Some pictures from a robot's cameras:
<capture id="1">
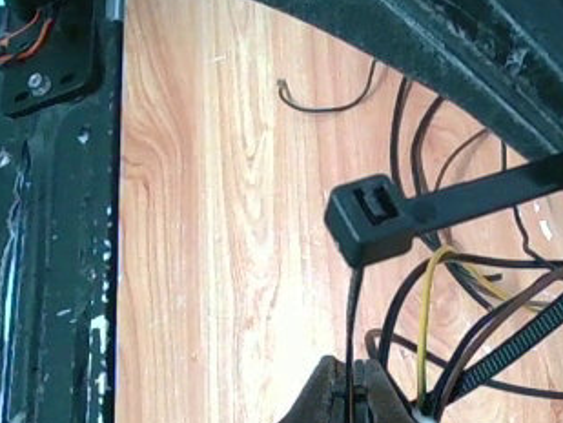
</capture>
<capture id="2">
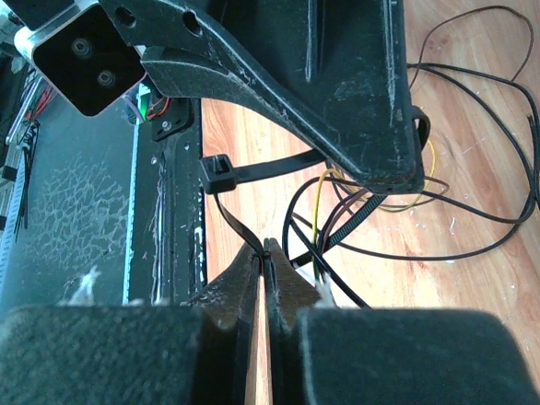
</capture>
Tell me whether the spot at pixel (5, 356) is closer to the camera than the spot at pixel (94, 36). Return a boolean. true
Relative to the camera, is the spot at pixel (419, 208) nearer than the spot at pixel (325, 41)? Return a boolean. false
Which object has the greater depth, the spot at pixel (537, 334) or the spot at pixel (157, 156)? the spot at pixel (157, 156)
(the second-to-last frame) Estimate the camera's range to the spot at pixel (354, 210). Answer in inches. approximately 2.9 inches
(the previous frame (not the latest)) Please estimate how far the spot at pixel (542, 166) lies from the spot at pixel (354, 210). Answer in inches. approximately 1.2 inches
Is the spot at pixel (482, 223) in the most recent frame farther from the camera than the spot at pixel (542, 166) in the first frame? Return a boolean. true
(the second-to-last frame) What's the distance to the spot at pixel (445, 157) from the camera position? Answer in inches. approximately 12.5 inches
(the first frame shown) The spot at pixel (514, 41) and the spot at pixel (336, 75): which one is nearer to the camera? the spot at pixel (514, 41)
